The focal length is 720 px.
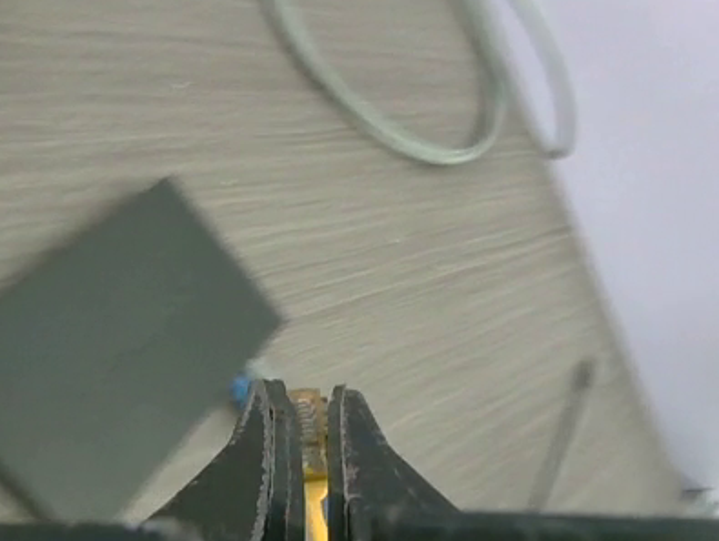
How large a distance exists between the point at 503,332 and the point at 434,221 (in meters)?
0.105

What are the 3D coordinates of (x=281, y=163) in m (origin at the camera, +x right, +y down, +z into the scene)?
(-0.050, -0.068, 0.463)

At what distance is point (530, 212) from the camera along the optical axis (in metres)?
0.673

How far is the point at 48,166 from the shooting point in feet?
1.138

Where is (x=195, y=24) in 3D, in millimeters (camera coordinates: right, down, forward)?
(-103, -154, 454)

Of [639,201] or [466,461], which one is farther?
[639,201]

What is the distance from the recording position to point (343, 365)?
43.7 cm

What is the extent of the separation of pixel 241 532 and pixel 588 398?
60.2 cm

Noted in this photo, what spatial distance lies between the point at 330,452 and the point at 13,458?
208 mm

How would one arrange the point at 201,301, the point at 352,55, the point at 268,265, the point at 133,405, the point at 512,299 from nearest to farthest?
the point at 133,405, the point at 201,301, the point at 268,265, the point at 352,55, the point at 512,299

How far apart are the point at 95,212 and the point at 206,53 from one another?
14.7 cm

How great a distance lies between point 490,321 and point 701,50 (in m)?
0.333

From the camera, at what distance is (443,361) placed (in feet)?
1.658

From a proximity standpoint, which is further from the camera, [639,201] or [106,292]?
[639,201]

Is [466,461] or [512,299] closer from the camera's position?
[466,461]

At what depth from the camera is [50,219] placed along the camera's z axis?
33.7 cm

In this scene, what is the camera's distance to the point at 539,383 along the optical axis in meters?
0.583

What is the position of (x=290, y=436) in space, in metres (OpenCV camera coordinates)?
(-0.011, 0.026, 0.112)

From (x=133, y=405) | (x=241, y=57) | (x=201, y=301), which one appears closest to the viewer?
(x=133, y=405)

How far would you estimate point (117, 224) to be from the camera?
334 millimetres

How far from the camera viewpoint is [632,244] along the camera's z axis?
72.5 cm

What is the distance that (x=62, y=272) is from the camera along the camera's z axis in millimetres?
306

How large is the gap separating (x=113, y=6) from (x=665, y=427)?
2.080 ft
